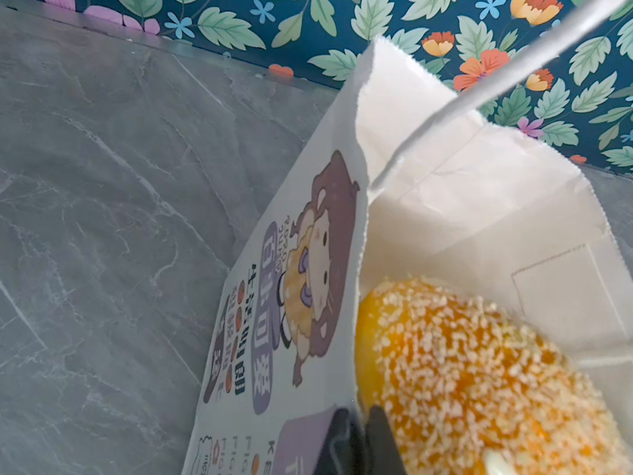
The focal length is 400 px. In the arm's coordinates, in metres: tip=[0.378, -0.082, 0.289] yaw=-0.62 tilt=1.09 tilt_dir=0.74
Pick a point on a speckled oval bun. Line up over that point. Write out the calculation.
Speckled oval bun: pixel (487, 398)
Spot straight below the gripper: (228, 470)
Gap right in the picture ≈ 0.032 m
Gap up in the picture ≈ 0.007 m
Picture right, in the arm's axes = (cos(yaw), sin(yaw)) = (cos(-0.62), sin(-0.62)) = (0.814, -0.581)
Picture up, in the arm's axes = (-sin(yaw), cos(yaw)) = (0.581, 0.814)
Move = gap right · picture right + gap up · picture up = 0.032 · (0.814, -0.581) + 0.007 · (0.581, 0.814) = (0.030, -0.013) m
Goal = tip + move = (0.378, -0.082) + (0.030, -0.013) = (0.408, -0.095) m
Distance to move = √(0.030² + (-0.013)²) = 0.033 m
Lined up already (within 0.02 m)? 0.033 ≥ 0.02, so no
